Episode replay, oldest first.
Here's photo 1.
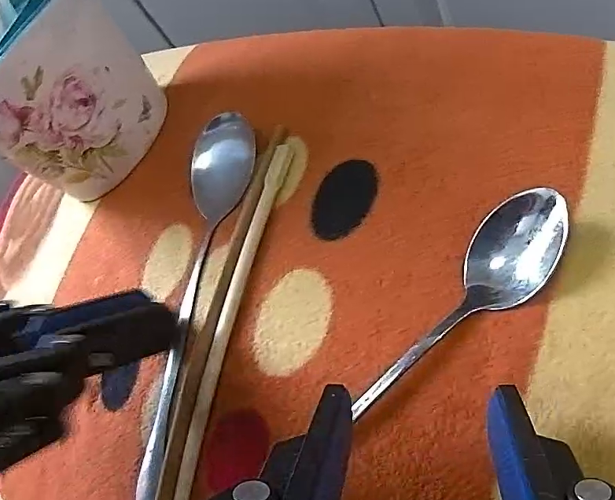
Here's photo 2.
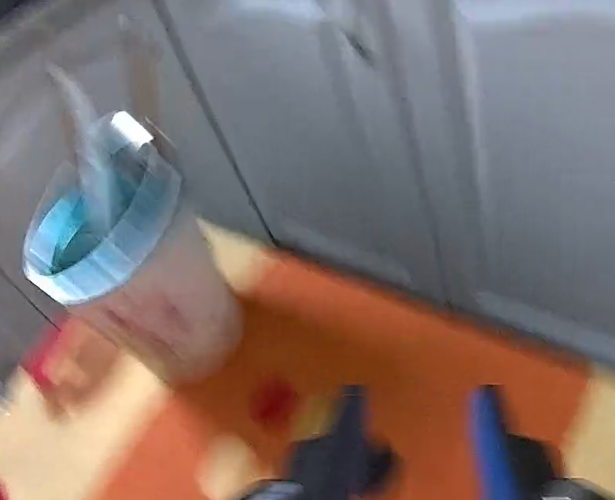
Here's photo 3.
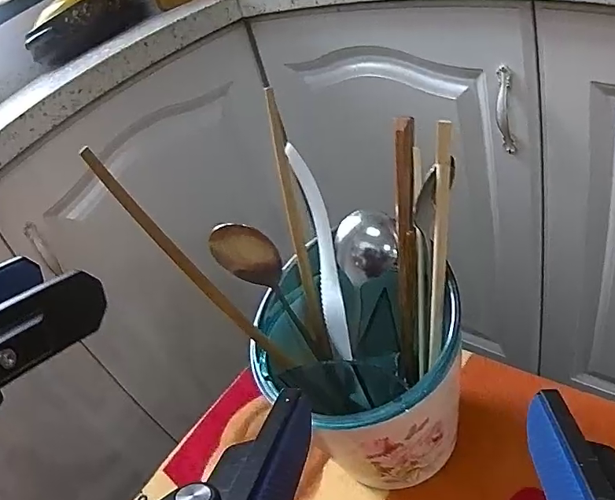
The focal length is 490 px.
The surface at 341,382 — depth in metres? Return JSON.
{"estimate_m": 0.294}

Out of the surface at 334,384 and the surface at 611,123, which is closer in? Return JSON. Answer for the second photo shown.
{"estimate": "surface at 334,384"}

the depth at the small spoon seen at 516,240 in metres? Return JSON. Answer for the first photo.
{"estimate_m": 0.146}

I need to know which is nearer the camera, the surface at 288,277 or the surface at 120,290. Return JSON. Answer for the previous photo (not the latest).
{"estimate": "surface at 120,290"}

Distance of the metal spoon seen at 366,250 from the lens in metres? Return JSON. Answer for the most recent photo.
{"estimate_m": 0.288}

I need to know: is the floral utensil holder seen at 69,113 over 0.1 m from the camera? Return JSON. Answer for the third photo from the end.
{"estimate": true}

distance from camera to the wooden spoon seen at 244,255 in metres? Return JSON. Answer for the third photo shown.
{"estimate_m": 0.274}

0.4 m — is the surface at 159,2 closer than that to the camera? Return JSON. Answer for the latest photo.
{"estimate": false}

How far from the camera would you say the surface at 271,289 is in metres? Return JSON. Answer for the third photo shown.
{"estimate_m": 0.296}

